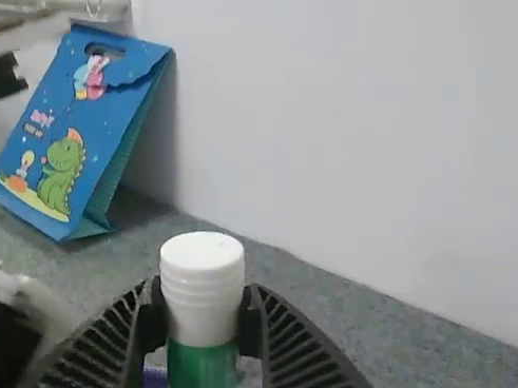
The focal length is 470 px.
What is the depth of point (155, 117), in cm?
63.0
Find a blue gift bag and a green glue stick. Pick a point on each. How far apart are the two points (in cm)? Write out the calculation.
Blue gift bag: at (55, 176), depth ≈ 58.7 cm
Green glue stick: at (199, 263), depth ≈ 11.6 cm
Gap across the image ≈ 21.6 cm
Depth gap = 58.7 - 11.6 = 47.1 cm
Total distance = √(gap across the image² + depth gap²) = √(21.6² + 47.1²) = 51.8 cm
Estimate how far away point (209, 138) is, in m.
0.587
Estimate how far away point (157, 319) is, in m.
0.118
